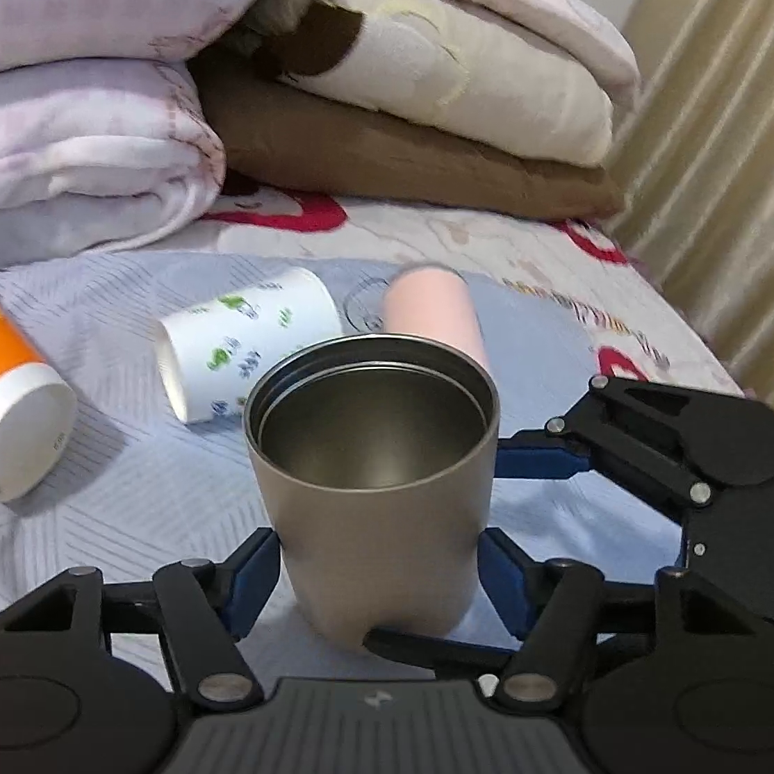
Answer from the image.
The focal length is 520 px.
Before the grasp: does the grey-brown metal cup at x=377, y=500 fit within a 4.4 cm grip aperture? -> no
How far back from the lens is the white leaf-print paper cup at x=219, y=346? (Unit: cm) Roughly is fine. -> 22 cm
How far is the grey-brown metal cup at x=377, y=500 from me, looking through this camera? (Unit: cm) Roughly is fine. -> 12 cm
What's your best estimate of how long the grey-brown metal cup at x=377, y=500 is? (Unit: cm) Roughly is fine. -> 9 cm
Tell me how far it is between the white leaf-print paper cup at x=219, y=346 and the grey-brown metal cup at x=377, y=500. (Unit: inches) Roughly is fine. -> 5 in
